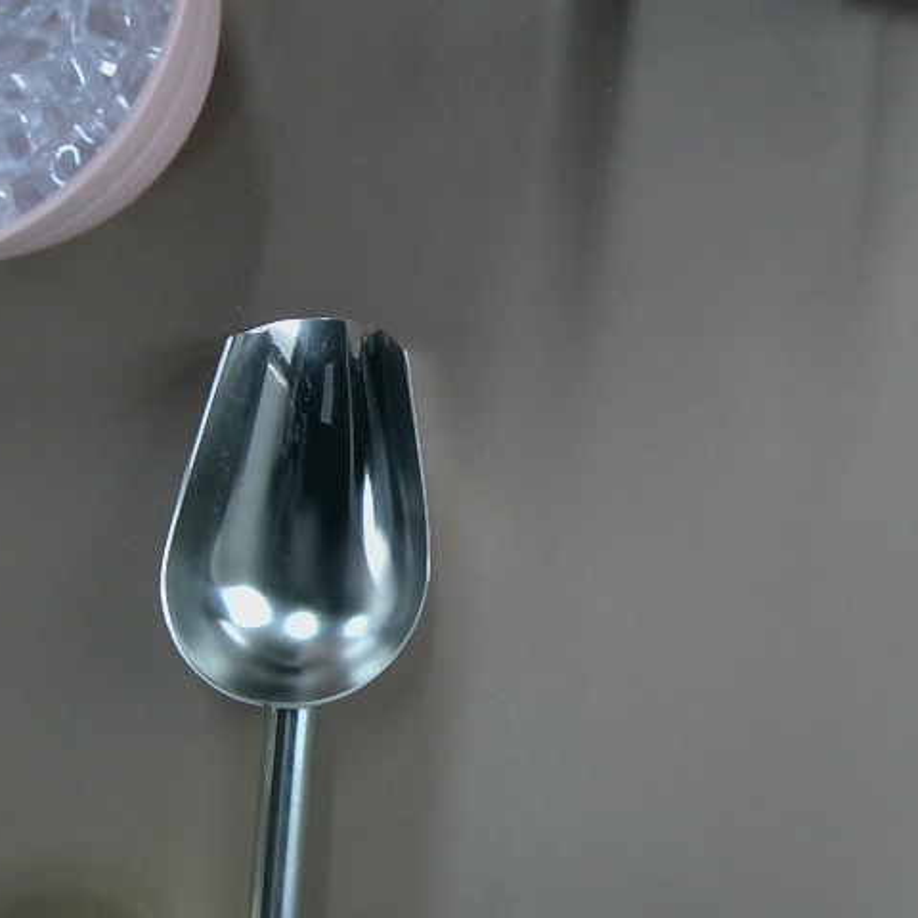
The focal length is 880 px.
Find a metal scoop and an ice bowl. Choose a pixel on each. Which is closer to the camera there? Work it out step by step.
Metal scoop: pixel (303, 515), depth: about 32.6 cm
Ice bowl: pixel (85, 115), depth: about 28.5 cm
Depths: 28.5 < 32.6
Closer to the camera: ice bowl
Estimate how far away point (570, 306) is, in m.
0.350
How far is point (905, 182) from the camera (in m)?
0.349
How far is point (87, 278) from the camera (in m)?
0.348
